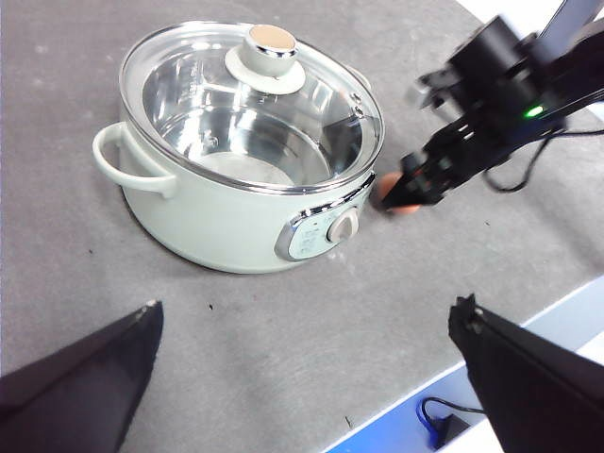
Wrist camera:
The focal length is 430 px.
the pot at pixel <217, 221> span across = 22 cm
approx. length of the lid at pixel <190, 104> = 24 cm
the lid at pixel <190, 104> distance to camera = 45 cm
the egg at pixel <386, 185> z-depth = 53 cm
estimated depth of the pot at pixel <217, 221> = 35 cm
